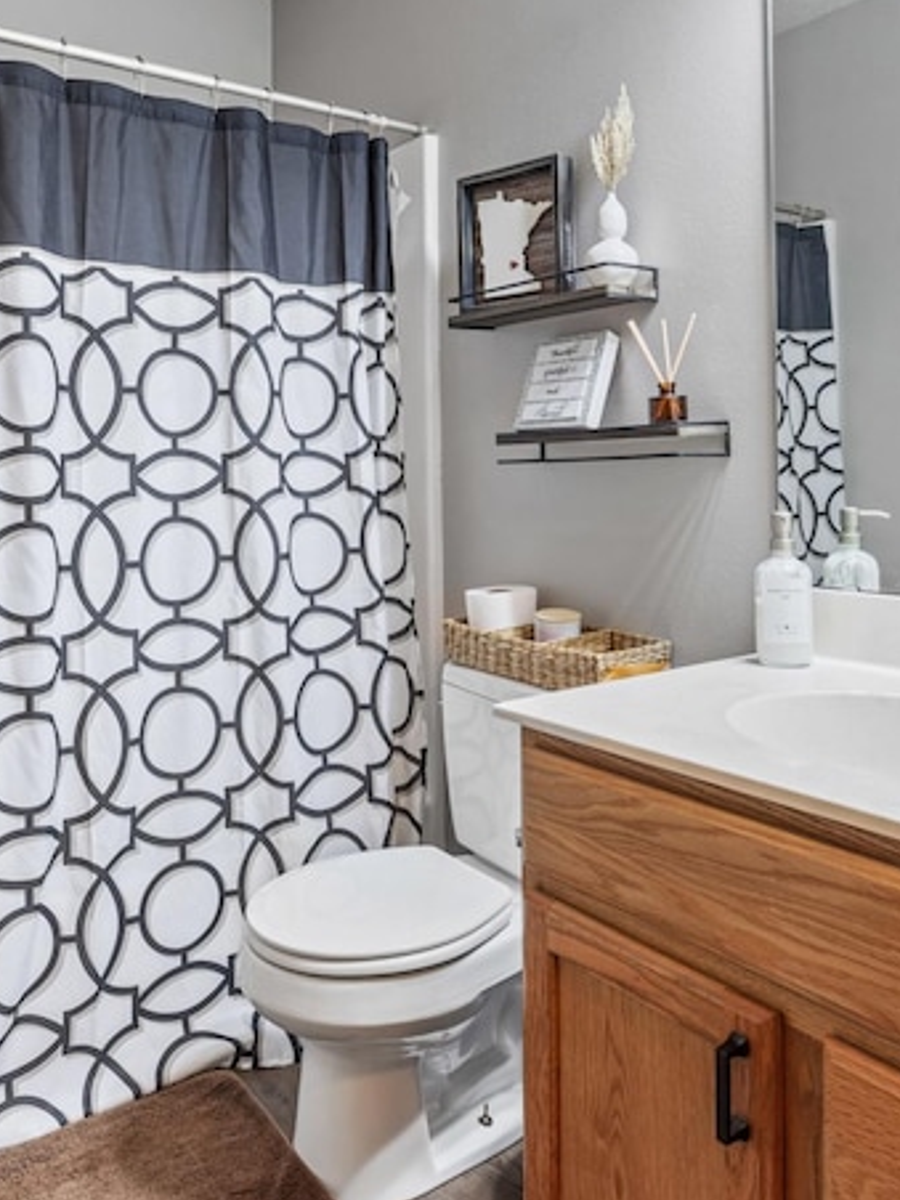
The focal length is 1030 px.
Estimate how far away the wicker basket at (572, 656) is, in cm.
173.7
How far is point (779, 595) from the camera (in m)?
1.41
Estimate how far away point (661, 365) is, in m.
1.68
